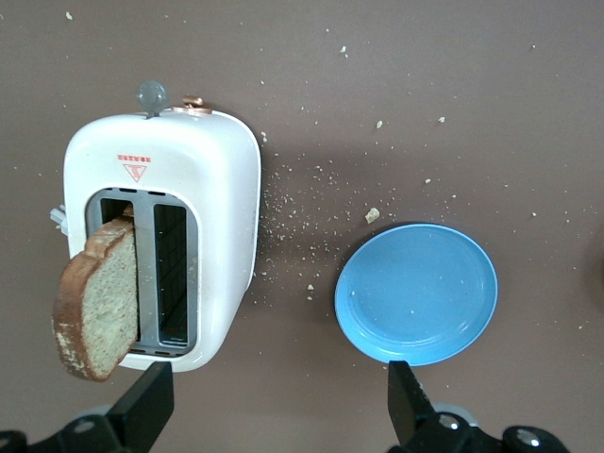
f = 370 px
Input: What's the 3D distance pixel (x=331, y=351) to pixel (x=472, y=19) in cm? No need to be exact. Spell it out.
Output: Forty-three centimetres.
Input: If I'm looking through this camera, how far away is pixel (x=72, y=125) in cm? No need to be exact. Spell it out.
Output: Forty-one centimetres.
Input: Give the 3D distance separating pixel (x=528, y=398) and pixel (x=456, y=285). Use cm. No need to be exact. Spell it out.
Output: Twenty-three centimetres.
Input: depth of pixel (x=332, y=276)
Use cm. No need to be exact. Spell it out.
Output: Forty-seven centimetres.
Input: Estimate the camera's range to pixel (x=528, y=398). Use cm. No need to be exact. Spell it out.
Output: Fifty-three centimetres.
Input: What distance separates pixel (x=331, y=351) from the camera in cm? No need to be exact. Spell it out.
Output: Fifty-one centimetres.
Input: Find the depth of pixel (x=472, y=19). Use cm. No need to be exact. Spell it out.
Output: Thirty-seven centimetres.
